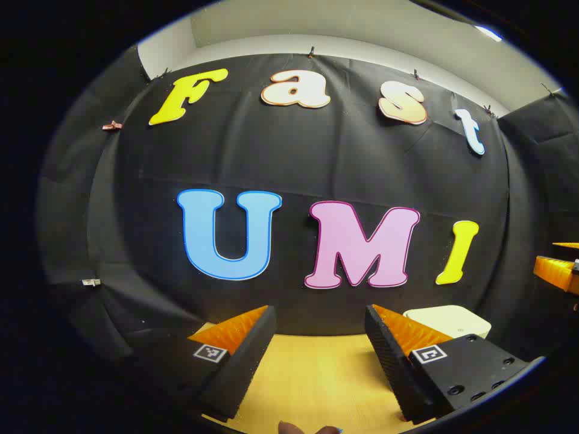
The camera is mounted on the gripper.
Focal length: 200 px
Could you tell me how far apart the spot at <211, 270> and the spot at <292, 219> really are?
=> It's about 31.0 cm.
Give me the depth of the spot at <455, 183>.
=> Maybe 46.7 cm.
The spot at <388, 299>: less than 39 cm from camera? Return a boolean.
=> False
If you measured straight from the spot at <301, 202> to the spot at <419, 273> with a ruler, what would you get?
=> 45.5 cm or so.
